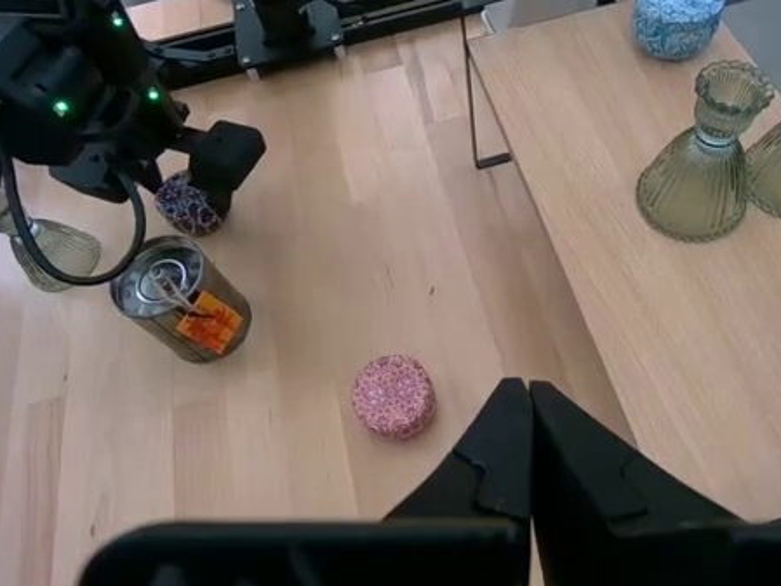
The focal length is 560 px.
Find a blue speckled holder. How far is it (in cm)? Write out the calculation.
Pixel: (663, 35)
Opposite edges: (634, 30), (715, 30)
Apparent size = 715 - 634 = 81 px
Actual size ≈ 5.7 cm
Distance from the camera = focal length × actual size / apparent size = 560 × 5.7 / 81 = 39.4 cm
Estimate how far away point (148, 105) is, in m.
0.429
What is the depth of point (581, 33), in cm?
44.4
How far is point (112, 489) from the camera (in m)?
0.452
